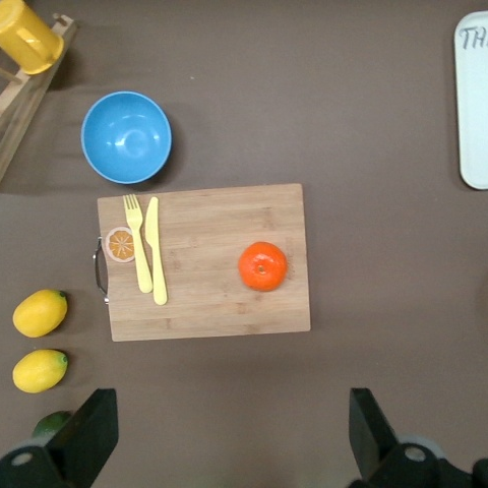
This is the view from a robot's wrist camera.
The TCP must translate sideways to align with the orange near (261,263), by 0.5 inches to the right.
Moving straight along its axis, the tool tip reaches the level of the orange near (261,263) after 16.2 inches.
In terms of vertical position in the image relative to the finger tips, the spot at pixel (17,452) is further down.
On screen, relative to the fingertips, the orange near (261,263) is higher.
